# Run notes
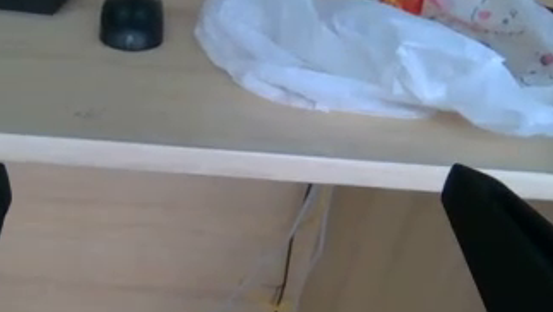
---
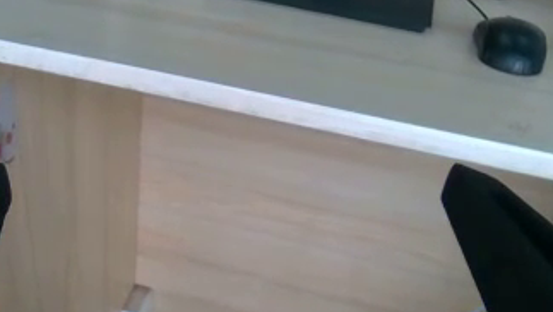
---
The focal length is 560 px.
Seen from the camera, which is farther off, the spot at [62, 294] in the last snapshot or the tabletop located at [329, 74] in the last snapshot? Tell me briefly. The spot at [62, 294] in the last snapshot, by depth.
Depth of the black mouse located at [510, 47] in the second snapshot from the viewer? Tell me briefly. I'd say 50.4 centimetres.
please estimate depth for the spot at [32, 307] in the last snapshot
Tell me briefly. It's 67.3 centimetres away.
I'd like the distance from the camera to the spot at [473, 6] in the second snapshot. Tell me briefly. The depth is 64.9 centimetres.
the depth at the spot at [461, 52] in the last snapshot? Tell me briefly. I'd say 52.3 centimetres.
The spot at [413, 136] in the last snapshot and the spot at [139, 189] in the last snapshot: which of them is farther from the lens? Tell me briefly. The spot at [139, 189] in the last snapshot is farther.
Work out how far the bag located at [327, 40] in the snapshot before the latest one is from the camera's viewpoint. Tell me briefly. That's 37.2 centimetres.
